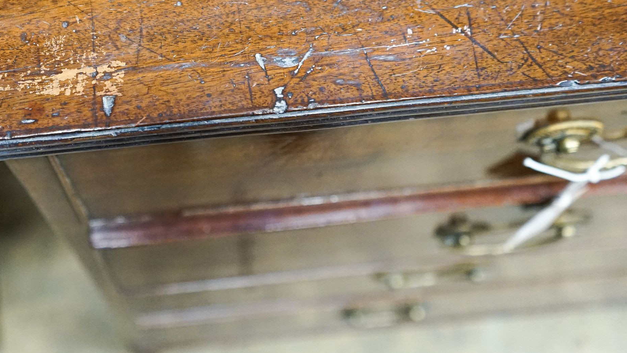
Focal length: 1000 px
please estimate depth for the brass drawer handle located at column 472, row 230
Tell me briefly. 0.681 meters.
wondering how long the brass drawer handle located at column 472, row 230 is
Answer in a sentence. It measures roughly 0.105 meters.
